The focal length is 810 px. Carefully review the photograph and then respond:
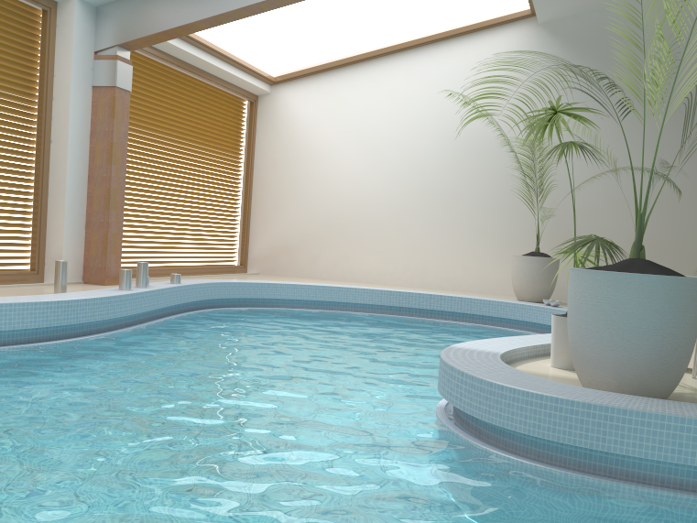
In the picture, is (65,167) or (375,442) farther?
(65,167)

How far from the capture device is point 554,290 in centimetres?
1238

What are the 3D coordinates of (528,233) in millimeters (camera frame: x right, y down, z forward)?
(2743, -431, 12500)

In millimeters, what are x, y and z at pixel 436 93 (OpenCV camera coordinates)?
(1381, -2633, 12904)

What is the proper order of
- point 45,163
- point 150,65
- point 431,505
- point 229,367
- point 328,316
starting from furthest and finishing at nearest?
point 150,65, point 328,316, point 45,163, point 229,367, point 431,505

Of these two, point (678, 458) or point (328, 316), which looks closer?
point (678, 458)

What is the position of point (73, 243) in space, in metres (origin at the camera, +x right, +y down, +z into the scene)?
(-3.02, -0.20, 8.87)

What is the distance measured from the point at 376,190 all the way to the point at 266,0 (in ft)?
17.1

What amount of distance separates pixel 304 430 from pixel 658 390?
1.76 metres

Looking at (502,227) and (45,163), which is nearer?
(45,163)

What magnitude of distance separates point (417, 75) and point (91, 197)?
6032 millimetres

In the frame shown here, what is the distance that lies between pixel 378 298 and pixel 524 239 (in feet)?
10.0

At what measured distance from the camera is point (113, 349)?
617cm

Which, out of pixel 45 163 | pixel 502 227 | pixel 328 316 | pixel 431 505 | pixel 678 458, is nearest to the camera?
pixel 431 505

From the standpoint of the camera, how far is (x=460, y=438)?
412 centimetres

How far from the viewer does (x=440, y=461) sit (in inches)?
144

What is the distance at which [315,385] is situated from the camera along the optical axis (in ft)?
17.4

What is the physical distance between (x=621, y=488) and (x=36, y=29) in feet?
25.5

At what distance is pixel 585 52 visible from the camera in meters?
12.2

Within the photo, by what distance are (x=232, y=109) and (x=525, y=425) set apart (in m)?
10.6

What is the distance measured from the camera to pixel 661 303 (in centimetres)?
390

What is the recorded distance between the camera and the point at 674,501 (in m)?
3.30

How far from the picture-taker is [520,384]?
153 inches
